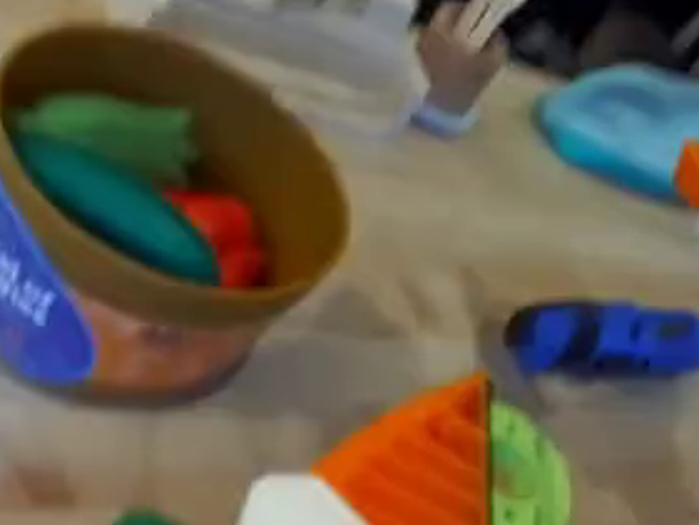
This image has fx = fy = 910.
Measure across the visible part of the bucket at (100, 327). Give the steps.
True size: about 15.0 cm
Opposite edges: (122, 396), (188, 46)
Size in pixels = sqrt((188 - 122)^2 + (396 - 46)^2) = 356 px
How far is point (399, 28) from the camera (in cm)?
58.3
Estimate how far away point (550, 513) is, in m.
0.48
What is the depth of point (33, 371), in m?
0.35
